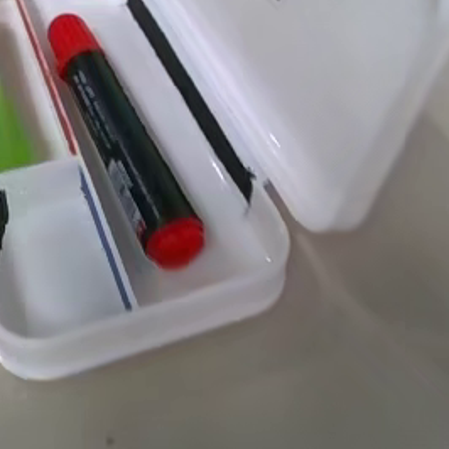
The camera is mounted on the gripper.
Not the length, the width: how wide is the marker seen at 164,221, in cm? 1.5 cm
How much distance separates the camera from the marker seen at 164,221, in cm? 17.0 cm
